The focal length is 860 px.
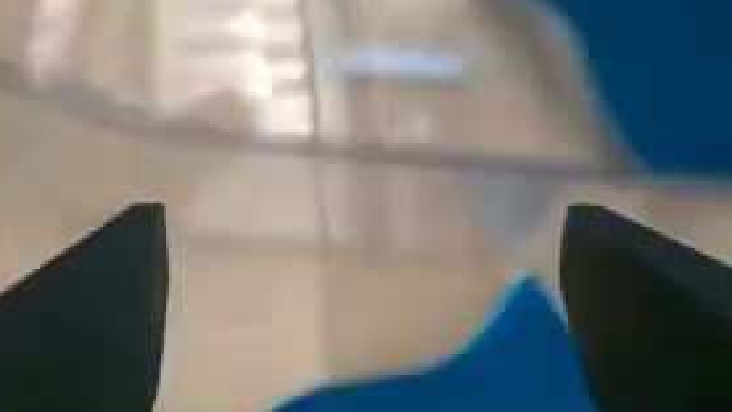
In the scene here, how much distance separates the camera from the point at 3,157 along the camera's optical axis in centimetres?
23.0

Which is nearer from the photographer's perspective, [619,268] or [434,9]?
[619,268]

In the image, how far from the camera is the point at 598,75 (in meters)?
0.275

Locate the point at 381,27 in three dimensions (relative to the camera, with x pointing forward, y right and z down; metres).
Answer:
(0.271, 0.005, -0.057)

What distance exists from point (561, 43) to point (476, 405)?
0.125 metres

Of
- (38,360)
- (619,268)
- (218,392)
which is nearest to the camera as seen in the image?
(38,360)

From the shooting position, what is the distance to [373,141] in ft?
0.841

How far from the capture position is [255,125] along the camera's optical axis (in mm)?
250

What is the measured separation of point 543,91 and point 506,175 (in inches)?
1.32

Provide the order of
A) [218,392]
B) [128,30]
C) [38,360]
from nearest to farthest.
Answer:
[38,360], [218,392], [128,30]

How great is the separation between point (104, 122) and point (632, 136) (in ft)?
0.529

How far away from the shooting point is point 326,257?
9.48 inches

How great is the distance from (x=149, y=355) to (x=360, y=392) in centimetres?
12.6

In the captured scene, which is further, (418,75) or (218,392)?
(418,75)

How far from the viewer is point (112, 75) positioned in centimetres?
24.6

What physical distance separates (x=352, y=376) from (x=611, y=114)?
118mm

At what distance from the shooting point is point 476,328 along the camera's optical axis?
0.796 feet

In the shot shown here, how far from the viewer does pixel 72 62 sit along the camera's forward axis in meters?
0.244

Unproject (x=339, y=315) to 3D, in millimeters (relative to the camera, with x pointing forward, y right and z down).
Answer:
(236, -8, 29)

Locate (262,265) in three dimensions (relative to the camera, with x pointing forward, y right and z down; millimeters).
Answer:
(236, -29, 16)

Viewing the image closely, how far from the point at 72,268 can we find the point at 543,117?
21.0 centimetres

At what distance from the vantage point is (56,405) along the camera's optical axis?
6.9cm

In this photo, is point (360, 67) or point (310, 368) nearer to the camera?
point (310, 368)
